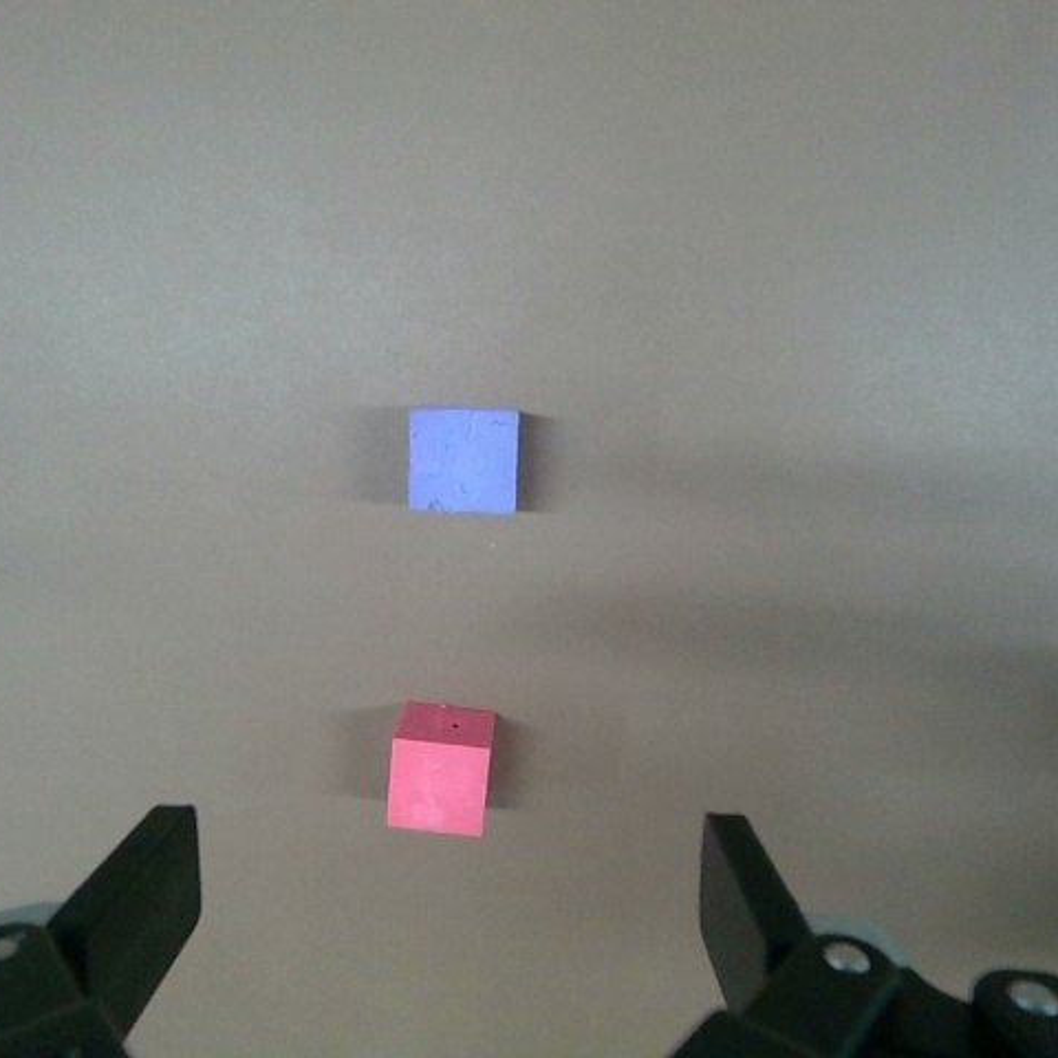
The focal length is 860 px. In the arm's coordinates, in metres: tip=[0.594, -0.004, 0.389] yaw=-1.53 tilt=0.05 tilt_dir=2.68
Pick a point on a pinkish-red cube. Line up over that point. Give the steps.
Pinkish-red cube: pixel (441, 748)
Going straight down, the gripper lands at: (504, 554)
Error right in the image ~ -0.039 m
Error up in the image ~ -0.111 m
Image right, in the arm's axes = (cos(yaw), sin(yaw)) = (cos(-1.53), sin(-1.53)) = (0.041, -0.999)
Image up, in the arm's axes = (-sin(yaw), cos(yaw)) = (0.999, 0.041)
Move = error right * image right + error up * image up = -0.039 * (0.041, -0.999) + (-0.111) * (0.999, 0.041) = (-0.112, 0.034) m
Goal = tip + move = (0.594, -0.004) + (-0.112, 0.034) = (0.482, 0.030) m
Distance to move = sqrt((-0.112)**2 + 0.034**2) = 0.117 m
Lined up already (within 0.02 m)? 0.117 >= 0.02, so no
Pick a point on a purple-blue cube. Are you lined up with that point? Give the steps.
Purple-blue cube: pixel (461, 446)
Going straight down, the gripper lands at: (504, 554)
Error right in the image ~ -0.022 m
Error up in the image ~ 0.071 m
Image right, in the arm's axes = (cos(yaw), sin(yaw)) = (cos(-1.53), sin(-1.53)) = (0.041, -0.999)
Image up, in the arm's axes = (-sin(yaw), cos(yaw)) = (0.999, 0.041)
Move = error right * image right + error up * image up = -0.022 * (0.041, -0.999) + 0.071 * (0.999, 0.041) = (0.070, 0.025) m
Goal = tip + move = (0.594, -0.004) + (0.070, 0.025) = (0.664, 0.021) m
Distance to move = sqrt(0.070**2 + 0.025**2) = 0.074 m
Lined up (within 0.02 m)? 0.074 >= 0.02, so no
